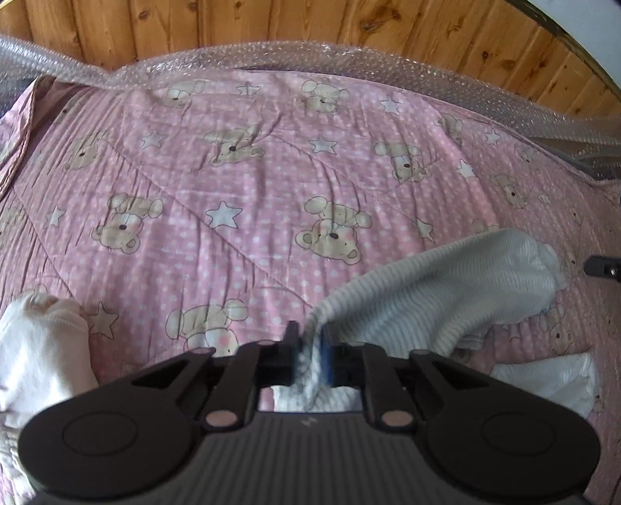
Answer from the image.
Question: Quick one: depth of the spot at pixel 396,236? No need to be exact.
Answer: about 24 cm

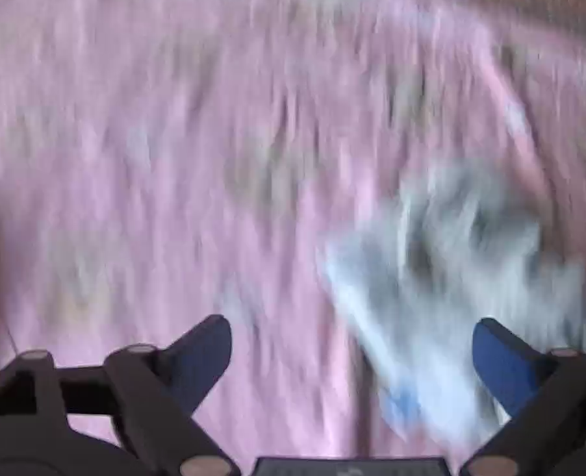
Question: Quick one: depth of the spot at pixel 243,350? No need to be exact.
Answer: about 23 cm

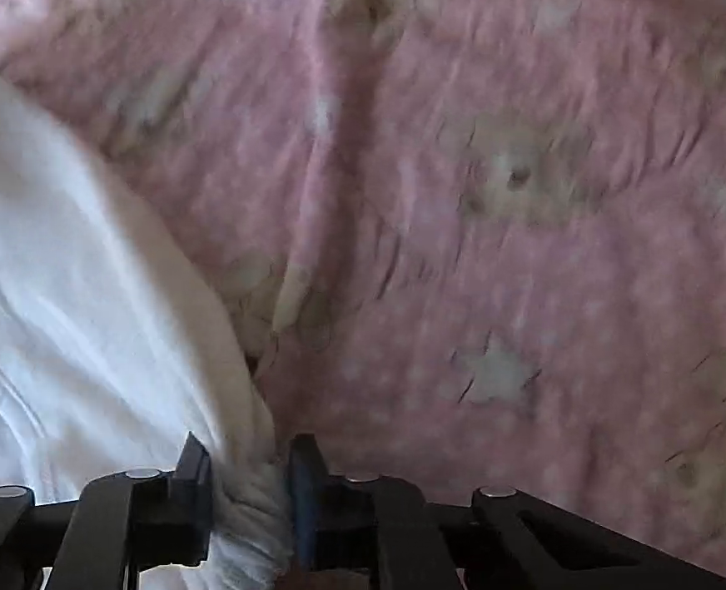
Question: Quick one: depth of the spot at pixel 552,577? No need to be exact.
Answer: about 7 cm

